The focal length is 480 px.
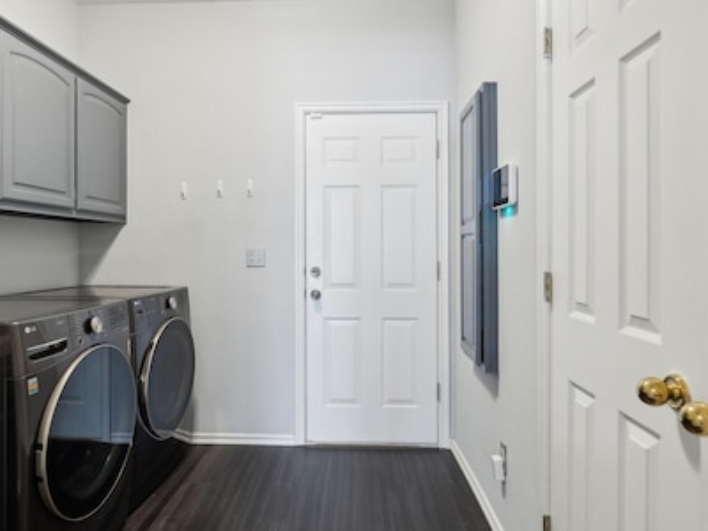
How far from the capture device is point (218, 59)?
2.82 meters

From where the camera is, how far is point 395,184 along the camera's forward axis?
9.30 feet

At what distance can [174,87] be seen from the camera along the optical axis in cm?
282

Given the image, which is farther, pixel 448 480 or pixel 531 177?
pixel 448 480

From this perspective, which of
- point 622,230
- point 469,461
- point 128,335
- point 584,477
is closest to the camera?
point 622,230

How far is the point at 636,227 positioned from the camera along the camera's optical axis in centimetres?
101

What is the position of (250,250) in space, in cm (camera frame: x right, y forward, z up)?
(-63, 286, 9)

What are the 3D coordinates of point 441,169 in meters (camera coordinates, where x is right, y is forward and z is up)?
(0.51, 2.81, 0.57)

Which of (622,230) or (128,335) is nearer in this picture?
(622,230)

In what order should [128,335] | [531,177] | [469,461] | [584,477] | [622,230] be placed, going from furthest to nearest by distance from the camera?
[469,461]
[128,335]
[531,177]
[584,477]
[622,230]

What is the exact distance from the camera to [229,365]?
288 centimetres

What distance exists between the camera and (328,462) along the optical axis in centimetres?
266

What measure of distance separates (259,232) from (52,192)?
3.59 ft

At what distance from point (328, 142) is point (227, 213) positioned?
0.74 meters

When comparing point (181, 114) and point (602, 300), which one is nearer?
point (602, 300)

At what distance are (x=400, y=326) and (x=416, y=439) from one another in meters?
0.67

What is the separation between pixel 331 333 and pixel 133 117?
177cm

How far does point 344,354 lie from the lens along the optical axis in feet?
9.45

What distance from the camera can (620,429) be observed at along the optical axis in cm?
110

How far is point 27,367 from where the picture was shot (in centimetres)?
138

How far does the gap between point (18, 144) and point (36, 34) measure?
98 cm

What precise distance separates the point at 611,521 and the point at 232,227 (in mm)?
2311

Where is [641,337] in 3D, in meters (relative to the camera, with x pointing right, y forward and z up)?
(0.59, 1.01, -0.14)
